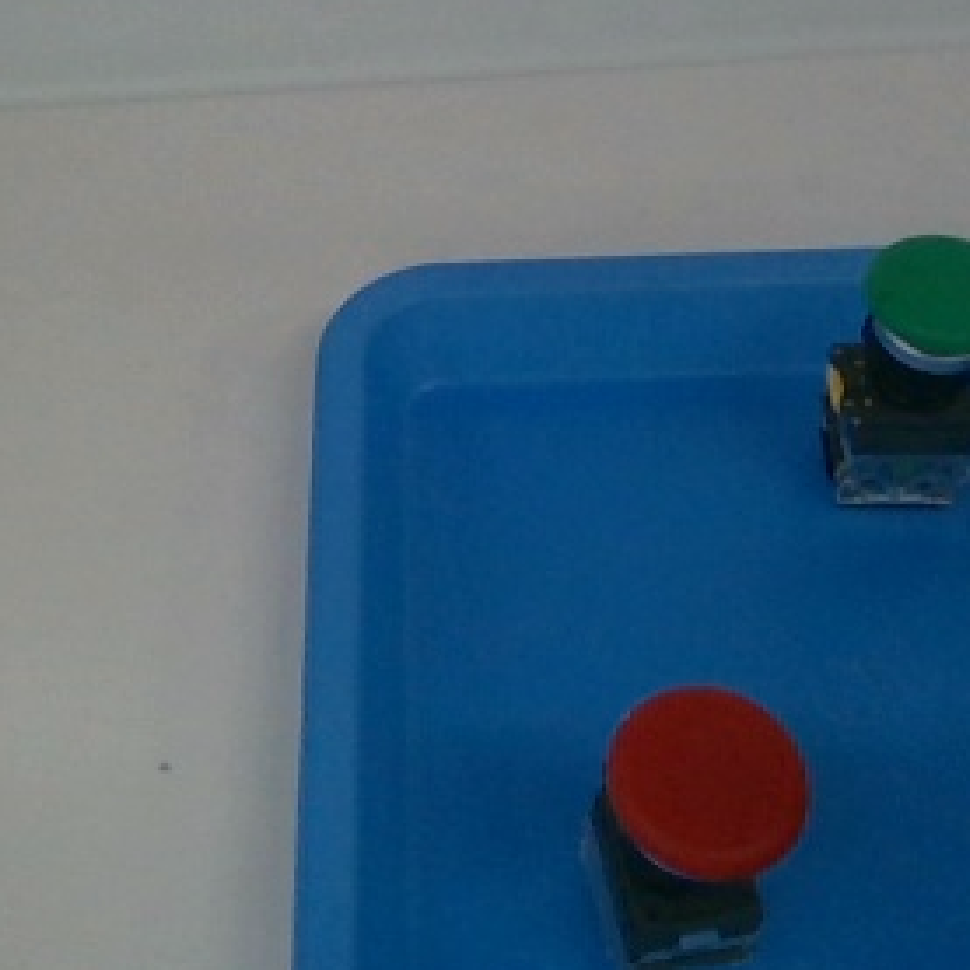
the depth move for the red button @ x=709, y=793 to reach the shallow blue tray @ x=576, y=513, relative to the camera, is farther
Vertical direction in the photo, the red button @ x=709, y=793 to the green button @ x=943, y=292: up.
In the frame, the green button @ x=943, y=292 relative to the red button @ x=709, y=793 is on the right.
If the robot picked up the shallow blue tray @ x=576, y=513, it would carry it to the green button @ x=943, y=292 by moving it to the right in the frame.
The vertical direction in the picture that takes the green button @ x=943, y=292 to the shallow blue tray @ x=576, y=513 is down.
